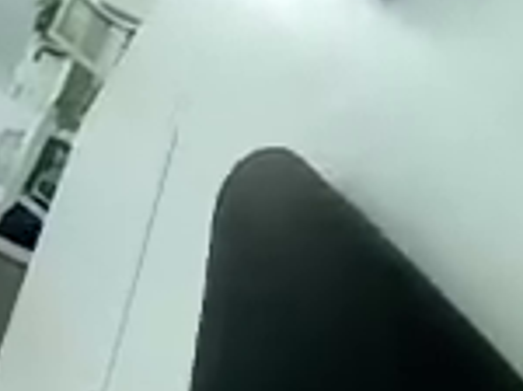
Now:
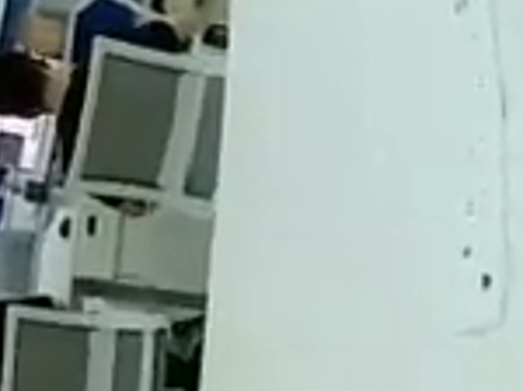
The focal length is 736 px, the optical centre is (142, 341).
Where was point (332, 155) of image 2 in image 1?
[54, 309]
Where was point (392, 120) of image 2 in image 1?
[91, 266]
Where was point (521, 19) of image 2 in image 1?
[183, 141]
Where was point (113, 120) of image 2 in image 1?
out of view
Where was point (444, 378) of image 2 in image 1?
out of view
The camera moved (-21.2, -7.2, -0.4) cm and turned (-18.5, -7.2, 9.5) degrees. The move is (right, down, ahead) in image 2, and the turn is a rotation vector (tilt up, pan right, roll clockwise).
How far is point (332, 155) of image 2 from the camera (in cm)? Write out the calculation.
Same point in image 1: (54, 309)
Lens distortion: too large to triangulate
Depth by eye ≈ 70.3 cm
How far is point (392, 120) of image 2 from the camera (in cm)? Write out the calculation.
Same point in image 1: (91, 266)
Lens distortion: too large to triangulate
Depth by eye ≈ 59.7 cm
